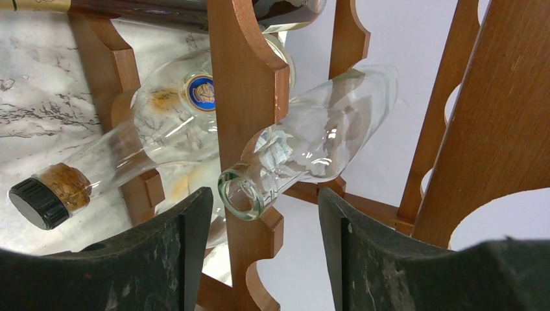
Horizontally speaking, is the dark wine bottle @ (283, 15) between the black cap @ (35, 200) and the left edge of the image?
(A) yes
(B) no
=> B
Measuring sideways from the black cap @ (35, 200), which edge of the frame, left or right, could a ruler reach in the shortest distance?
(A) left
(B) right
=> A
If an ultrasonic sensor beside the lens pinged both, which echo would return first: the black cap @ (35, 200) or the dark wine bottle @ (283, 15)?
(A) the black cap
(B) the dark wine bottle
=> A
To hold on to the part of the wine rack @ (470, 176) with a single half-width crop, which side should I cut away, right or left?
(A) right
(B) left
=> B
